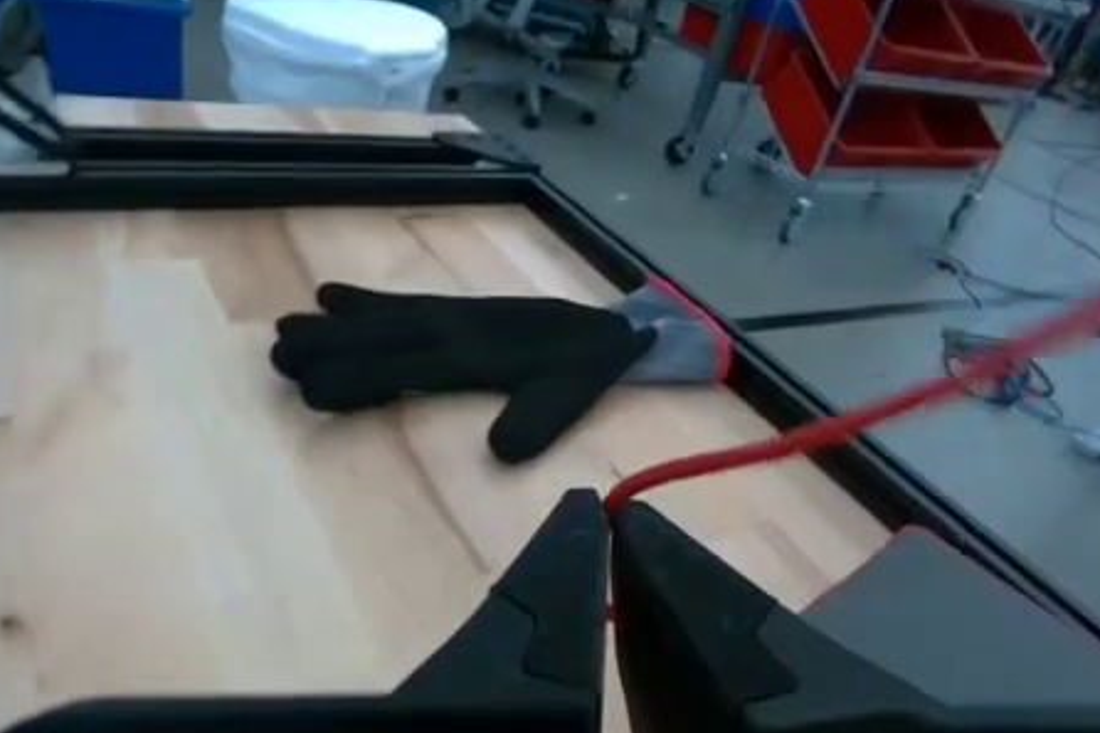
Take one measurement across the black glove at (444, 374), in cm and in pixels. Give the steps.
Physical size ≈ 15.2 cm
Edge pixels: (274, 363), (613, 386)
Apparent size = √((613 - 274)² + (386 - 363)²) = 340 px
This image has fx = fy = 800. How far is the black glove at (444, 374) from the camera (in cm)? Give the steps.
Depth = focal length · physical size / apparent size = 800 · 15.2 / 340 = 35.8 cm
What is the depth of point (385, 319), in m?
0.367
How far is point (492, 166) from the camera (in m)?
0.563
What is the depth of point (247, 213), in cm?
46.0
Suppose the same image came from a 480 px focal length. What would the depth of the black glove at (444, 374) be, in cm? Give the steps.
Depth = focal length · physical size / apparent size = 480 · 15.2 / 340 = 21.5 cm
